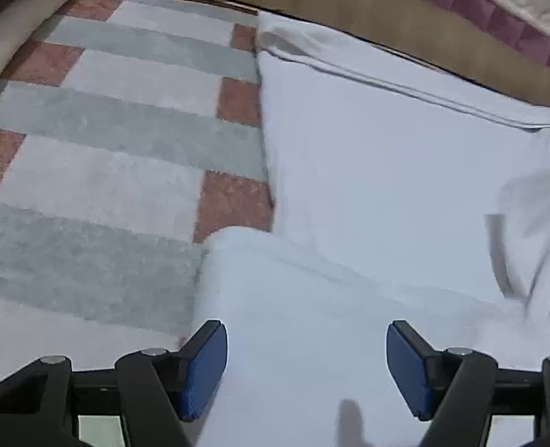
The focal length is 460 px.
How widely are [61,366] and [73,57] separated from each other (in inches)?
14.54

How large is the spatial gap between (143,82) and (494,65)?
50.9 centimetres

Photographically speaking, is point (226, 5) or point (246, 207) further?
point (226, 5)

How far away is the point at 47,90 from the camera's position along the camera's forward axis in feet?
1.115

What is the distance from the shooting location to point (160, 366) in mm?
102

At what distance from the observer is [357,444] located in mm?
212

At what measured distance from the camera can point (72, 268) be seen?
0.247 m

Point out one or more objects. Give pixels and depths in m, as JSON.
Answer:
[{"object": "checked rug", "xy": [99, 163], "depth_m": 0.305}, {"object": "white garment", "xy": [378, 187], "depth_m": 0.372}]

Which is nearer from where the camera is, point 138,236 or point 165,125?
point 138,236

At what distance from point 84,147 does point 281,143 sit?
154 millimetres

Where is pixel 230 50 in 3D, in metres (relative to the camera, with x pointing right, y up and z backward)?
(-0.048, 0.182, -0.464)

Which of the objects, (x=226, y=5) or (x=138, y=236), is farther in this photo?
(x=226, y=5)

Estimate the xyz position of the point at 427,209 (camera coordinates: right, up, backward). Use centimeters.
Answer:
(12.6, 1.2, -37.2)

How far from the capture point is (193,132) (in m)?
0.357

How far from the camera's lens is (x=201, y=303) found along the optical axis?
248mm

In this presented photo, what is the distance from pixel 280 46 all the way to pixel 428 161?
19.5 centimetres

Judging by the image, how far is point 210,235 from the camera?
0.289 m

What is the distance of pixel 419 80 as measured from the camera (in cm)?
53.0
